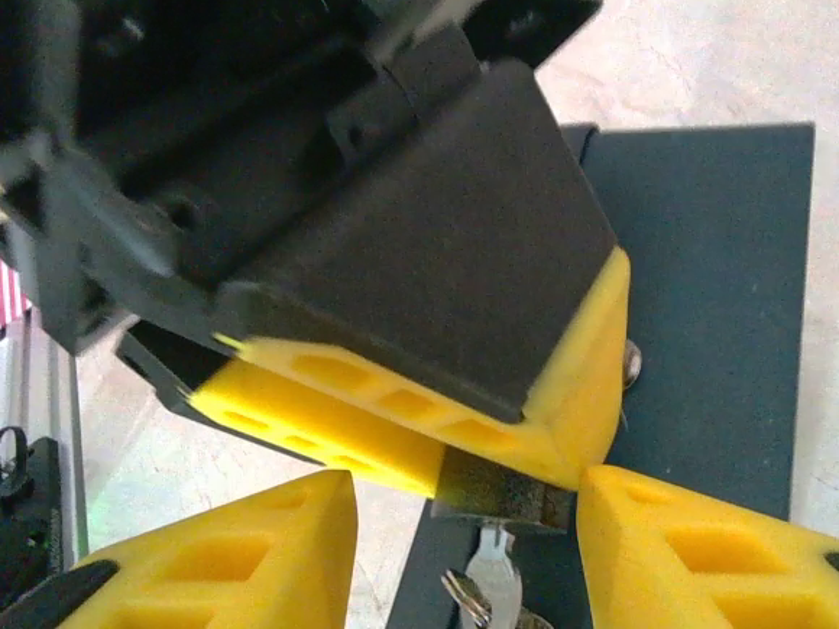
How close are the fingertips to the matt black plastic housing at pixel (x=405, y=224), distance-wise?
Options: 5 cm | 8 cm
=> 5 cm
